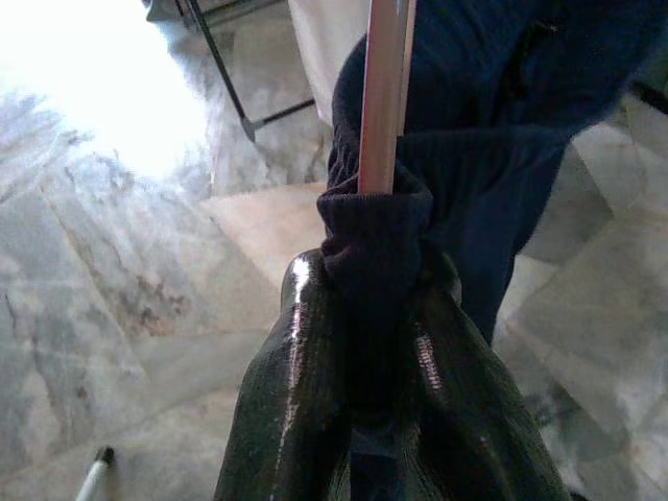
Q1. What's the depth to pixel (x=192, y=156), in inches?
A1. roughly 48.1 inches

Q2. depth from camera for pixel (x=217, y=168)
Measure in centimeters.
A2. roughly 118.2 centimeters

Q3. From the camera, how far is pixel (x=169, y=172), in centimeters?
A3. roughly 119.3 centimeters

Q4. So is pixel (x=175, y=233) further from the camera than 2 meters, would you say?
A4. no

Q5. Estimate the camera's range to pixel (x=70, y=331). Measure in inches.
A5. roughly 36.9 inches

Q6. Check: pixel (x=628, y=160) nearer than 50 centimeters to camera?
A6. no

